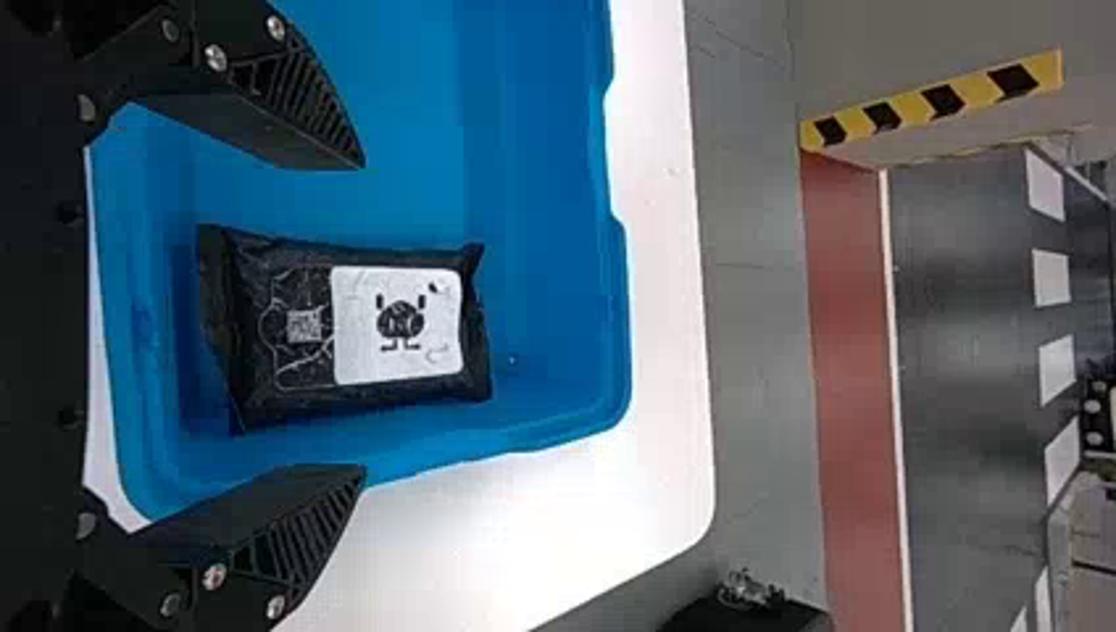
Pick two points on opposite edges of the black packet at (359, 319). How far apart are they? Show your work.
Physical span ≈ 13.5 cm
Opposite edges: (205, 329), (484, 312)
Span in the image = √((484 − 205)² + (329 − 312)²) = 280 px
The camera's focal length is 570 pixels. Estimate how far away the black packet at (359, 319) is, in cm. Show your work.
Depth = focal length × physical span ÷ span in the image = 570 × 13.5 ÷ 280 = 27.5 cm
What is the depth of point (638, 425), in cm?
46.0
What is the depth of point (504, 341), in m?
0.371
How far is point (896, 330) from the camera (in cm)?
297.9
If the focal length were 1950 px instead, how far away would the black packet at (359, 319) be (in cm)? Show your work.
Depth = focal length × physical span ÷ span in the image = 1950 × 13.5 ÷ 280 = 94.0 cm
